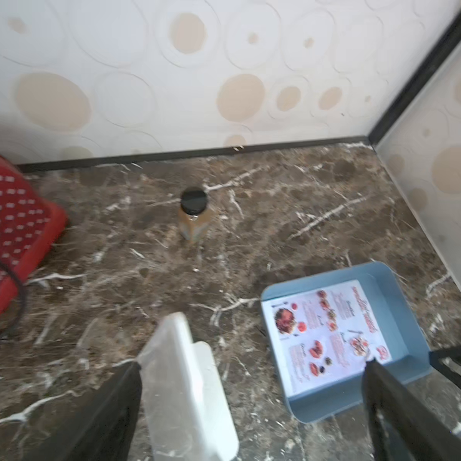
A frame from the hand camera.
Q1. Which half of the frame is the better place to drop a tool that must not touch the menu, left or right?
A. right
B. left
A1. B

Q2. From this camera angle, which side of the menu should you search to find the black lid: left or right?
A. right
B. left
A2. B

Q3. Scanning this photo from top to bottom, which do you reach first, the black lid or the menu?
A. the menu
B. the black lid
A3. B

